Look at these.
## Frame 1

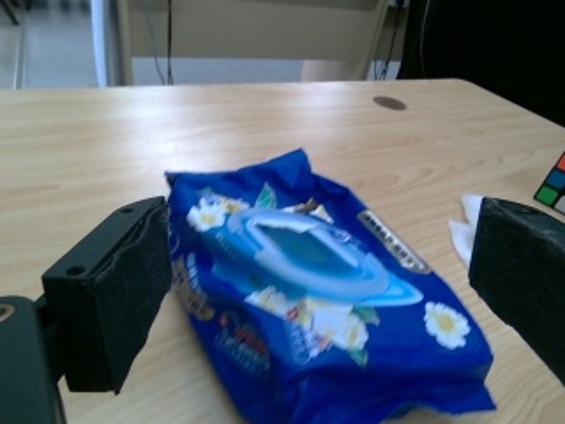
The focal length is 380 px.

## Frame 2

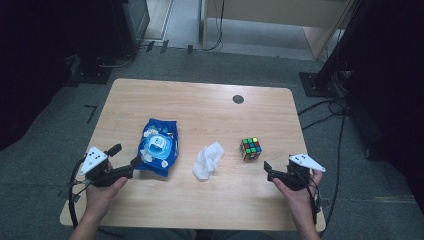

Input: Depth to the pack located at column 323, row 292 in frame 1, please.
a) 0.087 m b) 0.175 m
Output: b
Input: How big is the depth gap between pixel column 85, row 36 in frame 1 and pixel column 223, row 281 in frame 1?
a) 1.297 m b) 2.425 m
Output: b
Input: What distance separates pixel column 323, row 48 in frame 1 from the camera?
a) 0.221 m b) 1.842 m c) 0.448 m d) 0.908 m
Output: b
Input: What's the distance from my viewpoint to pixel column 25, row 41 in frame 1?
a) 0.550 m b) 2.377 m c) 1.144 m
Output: b
